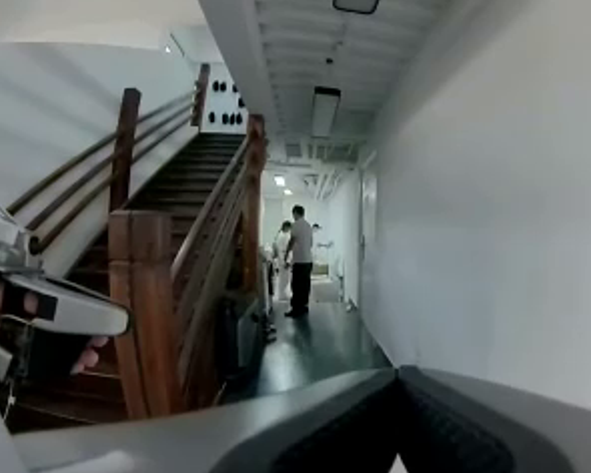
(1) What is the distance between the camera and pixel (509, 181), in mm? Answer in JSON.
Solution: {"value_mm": 891}
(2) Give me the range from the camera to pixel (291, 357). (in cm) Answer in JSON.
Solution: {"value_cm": 289.9}
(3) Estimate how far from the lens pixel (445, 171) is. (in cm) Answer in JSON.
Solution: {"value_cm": 143.6}
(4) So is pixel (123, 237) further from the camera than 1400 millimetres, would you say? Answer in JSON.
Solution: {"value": false}
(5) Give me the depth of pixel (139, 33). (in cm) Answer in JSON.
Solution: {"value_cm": 500.9}
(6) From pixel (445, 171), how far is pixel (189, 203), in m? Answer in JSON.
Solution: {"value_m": 2.556}
